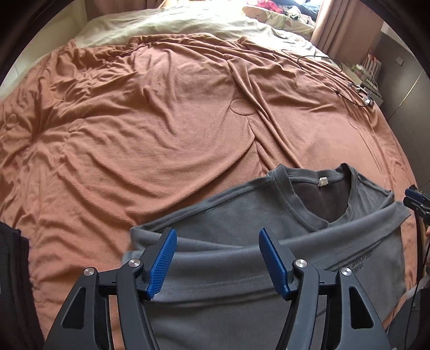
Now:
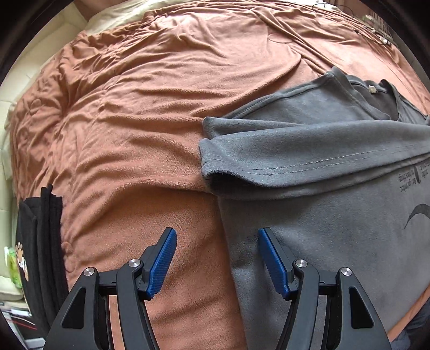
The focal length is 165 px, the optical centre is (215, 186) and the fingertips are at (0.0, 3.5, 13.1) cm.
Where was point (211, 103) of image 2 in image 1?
[143, 203]
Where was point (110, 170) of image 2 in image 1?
[65, 240]
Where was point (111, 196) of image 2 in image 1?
[67, 266]
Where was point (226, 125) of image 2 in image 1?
[146, 239]
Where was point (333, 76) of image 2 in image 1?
[273, 179]
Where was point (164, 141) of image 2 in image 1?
[103, 232]
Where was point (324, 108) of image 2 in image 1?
[248, 220]
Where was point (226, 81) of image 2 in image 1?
[163, 174]
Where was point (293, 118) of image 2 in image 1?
[209, 234]
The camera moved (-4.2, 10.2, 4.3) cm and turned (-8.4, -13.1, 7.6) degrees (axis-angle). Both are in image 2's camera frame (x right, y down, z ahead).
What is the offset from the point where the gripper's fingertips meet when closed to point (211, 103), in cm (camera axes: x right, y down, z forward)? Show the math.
In image 1: (143, 203)
Lens distortion: too large to triangulate
Estimated depth: about 18.4 cm
Right of the camera: about -0.5 cm
Down from the camera: about -10.1 cm
From the fingertips = (right, down, depth) - fingertips = (-0.5, -10.1, 18.4) - (0.0, 3.5, 13.1) = (-0.5, -13.6, 5.3) cm
Would the fingertips close on that exact spot? no
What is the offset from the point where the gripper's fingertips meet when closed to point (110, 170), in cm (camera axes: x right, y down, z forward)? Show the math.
In image 1: (65, 240)
Lens distortion: too large to triangulate
Estimated depth: about 17.9 cm
Right of the camera: about -13.4 cm
Down from the camera: about -2.0 cm
From the fingertips = (right, down, depth) - fingertips = (-13.4, -2.0, 17.9) - (0.0, 3.5, 13.1) = (-13.4, -5.5, 4.8) cm
Would the fingertips close on that exact spot? no
